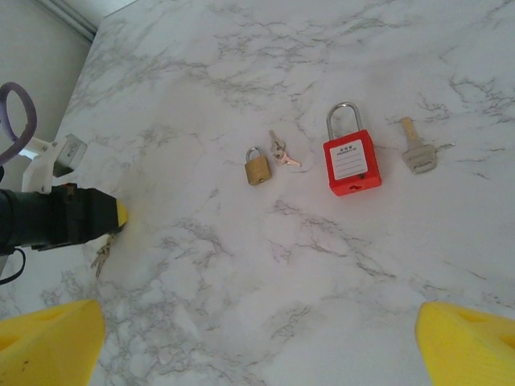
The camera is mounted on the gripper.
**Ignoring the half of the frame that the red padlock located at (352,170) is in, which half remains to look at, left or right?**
left

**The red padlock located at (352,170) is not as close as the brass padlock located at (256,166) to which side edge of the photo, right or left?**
left

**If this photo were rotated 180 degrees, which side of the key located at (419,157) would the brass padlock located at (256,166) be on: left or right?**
right

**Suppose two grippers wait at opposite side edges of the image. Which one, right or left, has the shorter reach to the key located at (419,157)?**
right

